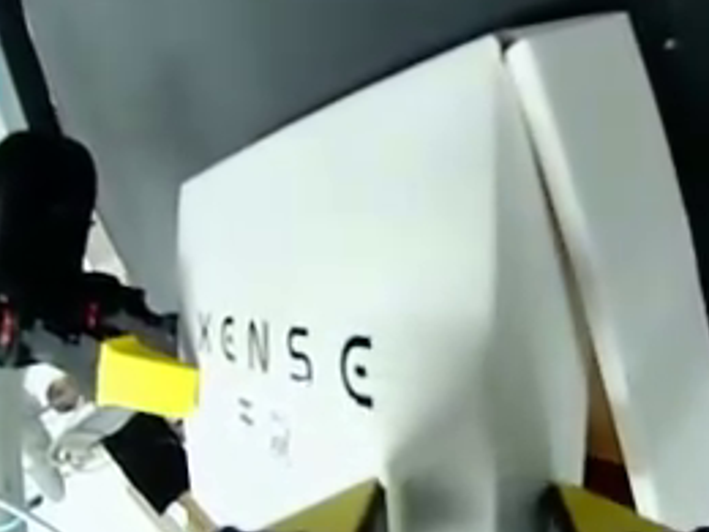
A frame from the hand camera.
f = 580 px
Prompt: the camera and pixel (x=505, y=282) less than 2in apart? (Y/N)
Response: N

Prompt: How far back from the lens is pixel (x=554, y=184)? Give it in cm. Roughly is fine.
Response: 10

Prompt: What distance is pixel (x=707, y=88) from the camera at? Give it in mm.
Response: 95

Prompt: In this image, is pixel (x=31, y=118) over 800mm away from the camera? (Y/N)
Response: Y

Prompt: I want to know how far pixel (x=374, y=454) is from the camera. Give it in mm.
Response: 120

